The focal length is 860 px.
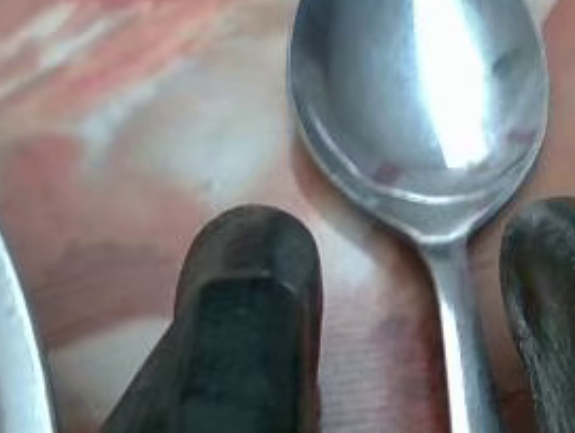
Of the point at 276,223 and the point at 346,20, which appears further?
the point at 346,20

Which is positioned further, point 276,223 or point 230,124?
point 230,124

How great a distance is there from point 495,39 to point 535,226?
0.140 ft

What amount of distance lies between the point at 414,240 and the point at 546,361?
0.111 ft

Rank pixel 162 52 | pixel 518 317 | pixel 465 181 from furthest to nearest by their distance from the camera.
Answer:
pixel 162 52
pixel 465 181
pixel 518 317

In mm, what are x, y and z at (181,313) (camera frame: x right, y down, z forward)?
(-9, 8, 73)

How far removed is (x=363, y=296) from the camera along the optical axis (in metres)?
0.112

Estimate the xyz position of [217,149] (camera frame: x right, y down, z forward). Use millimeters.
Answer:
(-11, -11, 138)

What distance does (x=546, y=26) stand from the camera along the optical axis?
0.152 metres

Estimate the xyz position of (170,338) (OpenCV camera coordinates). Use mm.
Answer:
(-10, 10, 70)

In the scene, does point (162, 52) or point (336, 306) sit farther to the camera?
point (162, 52)

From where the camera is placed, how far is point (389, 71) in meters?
0.122

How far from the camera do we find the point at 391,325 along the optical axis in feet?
0.357

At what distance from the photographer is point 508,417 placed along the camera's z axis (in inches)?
3.82

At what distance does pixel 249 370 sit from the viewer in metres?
0.065

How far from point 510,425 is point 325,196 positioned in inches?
1.64

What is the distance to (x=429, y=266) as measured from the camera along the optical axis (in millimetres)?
109

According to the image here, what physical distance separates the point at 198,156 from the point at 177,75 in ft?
0.062

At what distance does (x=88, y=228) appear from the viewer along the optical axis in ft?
0.427

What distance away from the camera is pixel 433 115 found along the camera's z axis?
119 mm

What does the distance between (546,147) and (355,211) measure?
36 mm

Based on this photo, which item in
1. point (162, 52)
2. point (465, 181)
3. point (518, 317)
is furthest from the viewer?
point (162, 52)
